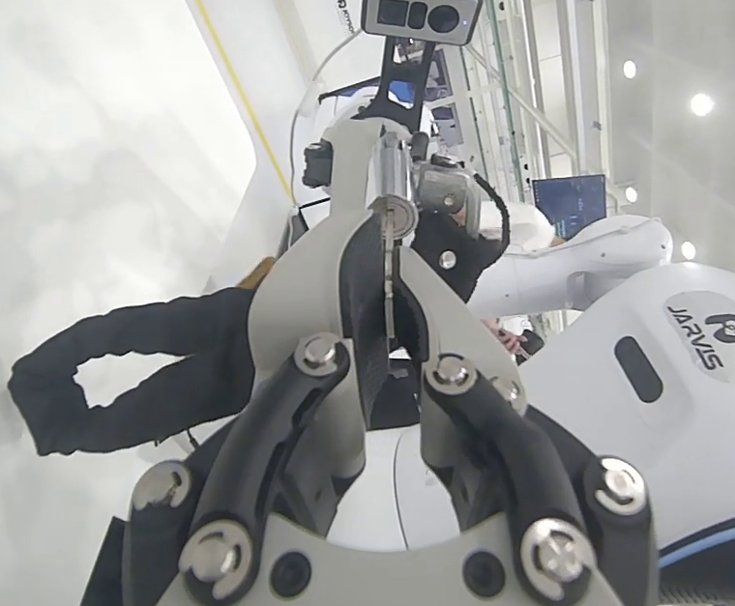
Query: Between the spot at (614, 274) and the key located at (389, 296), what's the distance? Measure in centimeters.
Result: 48.2 cm.
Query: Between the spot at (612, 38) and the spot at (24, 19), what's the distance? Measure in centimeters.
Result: 536.0 cm.
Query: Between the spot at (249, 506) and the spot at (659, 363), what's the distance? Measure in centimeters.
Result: 40.0 cm.
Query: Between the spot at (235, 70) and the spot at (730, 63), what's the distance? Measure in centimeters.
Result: 398.5 cm.
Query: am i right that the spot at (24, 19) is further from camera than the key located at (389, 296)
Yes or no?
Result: Yes.
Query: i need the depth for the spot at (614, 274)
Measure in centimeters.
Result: 51.4 cm.
